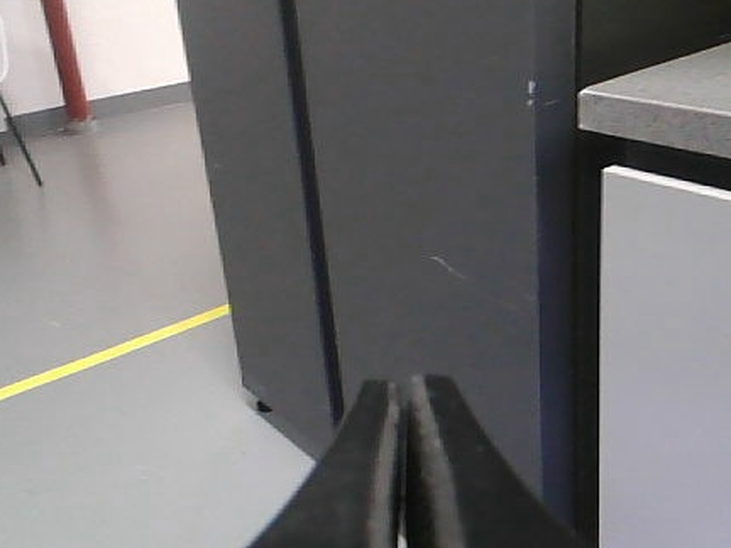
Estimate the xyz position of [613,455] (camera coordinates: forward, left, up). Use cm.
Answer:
(92.1, -27.2, -20.0)

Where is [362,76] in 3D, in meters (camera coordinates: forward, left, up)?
(1.109, 0.004, 0.264)

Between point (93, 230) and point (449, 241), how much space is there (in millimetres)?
2212

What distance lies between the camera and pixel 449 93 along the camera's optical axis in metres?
0.975

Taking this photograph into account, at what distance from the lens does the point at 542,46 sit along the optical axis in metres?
0.857

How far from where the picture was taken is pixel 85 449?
5.818 ft

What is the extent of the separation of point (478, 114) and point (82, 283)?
1920mm

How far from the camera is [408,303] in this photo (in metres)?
1.187

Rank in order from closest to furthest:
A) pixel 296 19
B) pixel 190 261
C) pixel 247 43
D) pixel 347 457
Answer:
pixel 347 457
pixel 296 19
pixel 247 43
pixel 190 261

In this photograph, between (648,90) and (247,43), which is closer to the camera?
(648,90)

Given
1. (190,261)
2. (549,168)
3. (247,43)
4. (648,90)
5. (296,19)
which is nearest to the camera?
(648,90)

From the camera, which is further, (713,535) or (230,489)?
(230,489)

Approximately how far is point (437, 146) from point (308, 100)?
294 millimetres

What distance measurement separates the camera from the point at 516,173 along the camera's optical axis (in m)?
0.923

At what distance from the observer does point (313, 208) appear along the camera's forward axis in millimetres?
1337

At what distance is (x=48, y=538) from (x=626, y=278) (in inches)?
46.47

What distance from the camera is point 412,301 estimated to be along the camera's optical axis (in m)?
1.178

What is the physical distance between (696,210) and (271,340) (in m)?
1.017

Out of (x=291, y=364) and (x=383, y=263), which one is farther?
(x=291, y=364)

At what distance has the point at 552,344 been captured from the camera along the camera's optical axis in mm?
986

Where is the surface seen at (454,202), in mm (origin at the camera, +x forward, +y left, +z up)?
(1031, -110, 89)

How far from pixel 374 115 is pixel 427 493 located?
3.424 ft

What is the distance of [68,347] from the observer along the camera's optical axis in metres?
2.203
